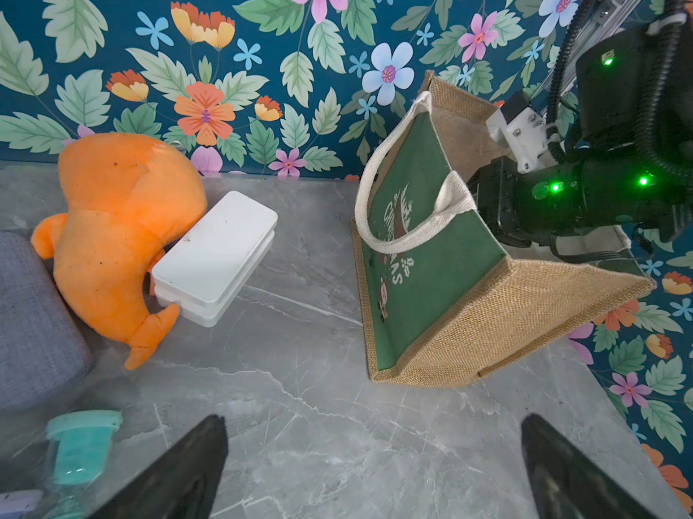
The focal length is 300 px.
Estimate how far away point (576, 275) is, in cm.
24.4
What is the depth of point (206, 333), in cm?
32.1
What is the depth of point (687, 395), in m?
0.497
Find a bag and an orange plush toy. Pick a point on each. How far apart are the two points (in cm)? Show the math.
Bag: at (427, 276), depth ≈ 27.6 cm
Orange plush toy: at (120, 222), depth ≈ 28.0 cm
Gap across the image ≈ 28.8 cm
Depth gap = 28.0 - 27.6 = 0.4 cm
Straight-line distance = √(gap across the image² + depth gap²) = √(28.8² + 0.4²) = 28.8 cm
